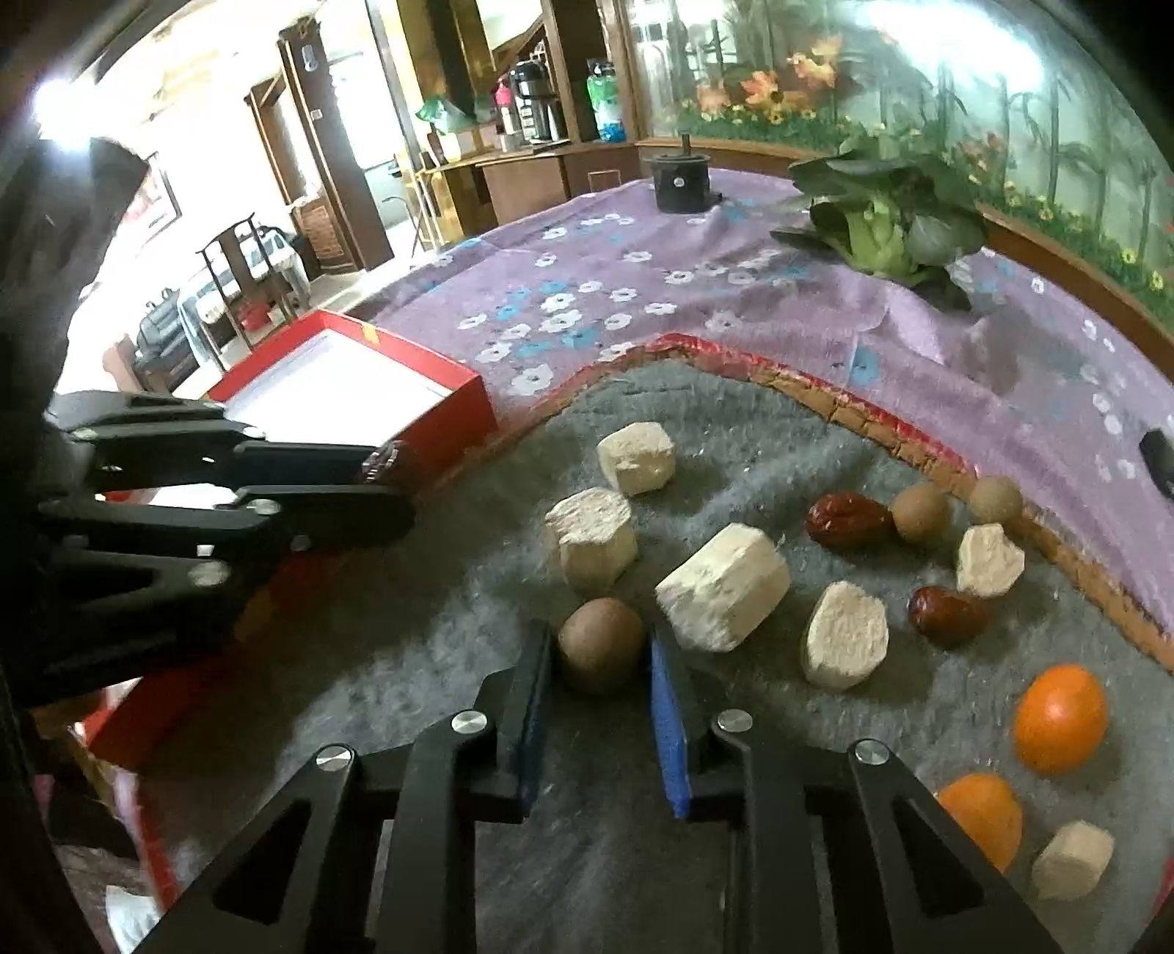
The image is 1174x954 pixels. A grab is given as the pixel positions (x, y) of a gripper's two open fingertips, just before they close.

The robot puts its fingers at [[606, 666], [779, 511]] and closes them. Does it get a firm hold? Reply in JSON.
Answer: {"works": true}

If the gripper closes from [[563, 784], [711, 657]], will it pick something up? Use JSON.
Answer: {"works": false, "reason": "finger_hits_object"}

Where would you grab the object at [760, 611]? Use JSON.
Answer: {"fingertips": [[665, 692], [767, 522]]}

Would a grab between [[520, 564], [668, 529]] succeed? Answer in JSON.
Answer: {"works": true}

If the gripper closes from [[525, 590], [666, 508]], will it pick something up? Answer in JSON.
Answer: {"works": true}

